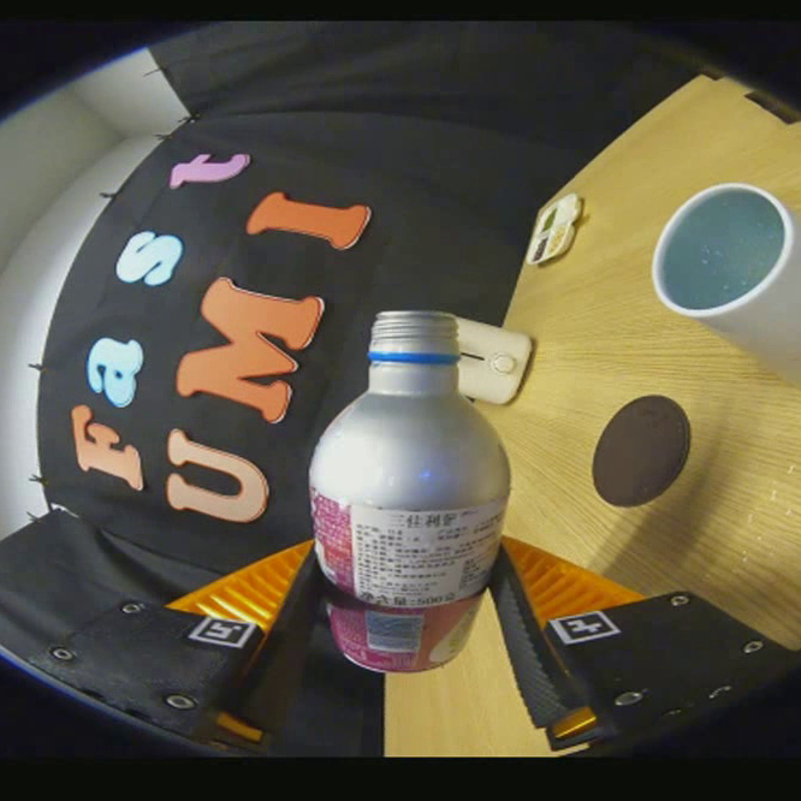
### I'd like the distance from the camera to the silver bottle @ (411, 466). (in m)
0.102 metres

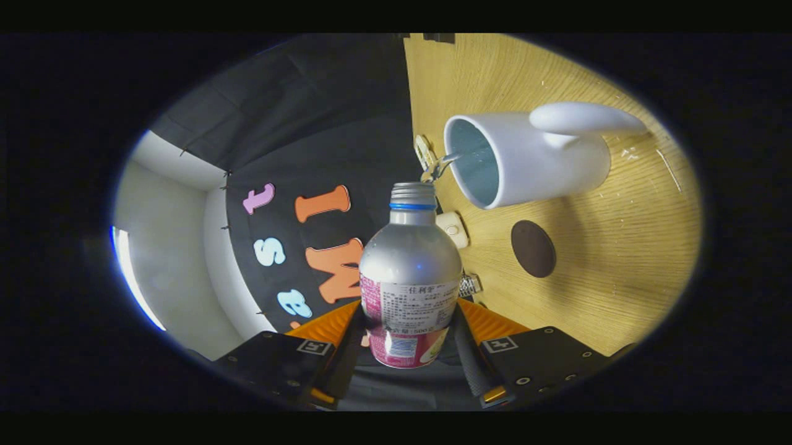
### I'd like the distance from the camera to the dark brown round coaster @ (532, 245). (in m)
0.244 metres

